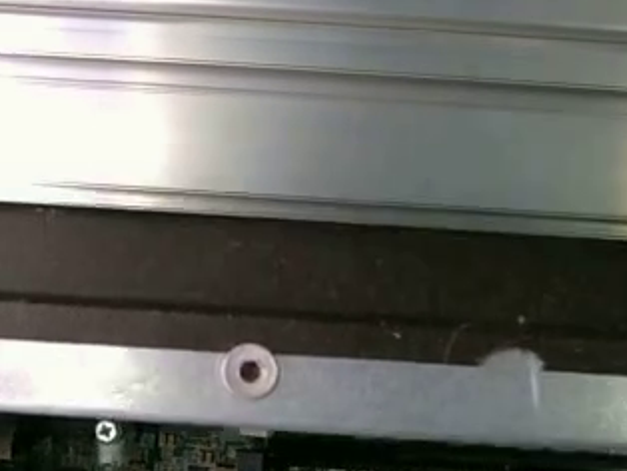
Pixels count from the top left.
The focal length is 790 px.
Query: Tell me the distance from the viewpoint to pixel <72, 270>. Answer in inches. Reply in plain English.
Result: 2.7 inches, roughly.
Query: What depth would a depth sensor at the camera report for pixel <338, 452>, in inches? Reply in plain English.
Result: 8.5 inches from the camera.
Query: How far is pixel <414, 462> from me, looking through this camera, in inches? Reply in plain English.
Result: The depth is 8.4 inches.
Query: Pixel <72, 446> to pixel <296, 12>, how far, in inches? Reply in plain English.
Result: I'd say 5.6 inches.
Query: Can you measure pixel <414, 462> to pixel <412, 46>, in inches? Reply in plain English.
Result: ~4.8 inches
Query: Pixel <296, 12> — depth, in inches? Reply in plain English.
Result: Around 9.6 inches.
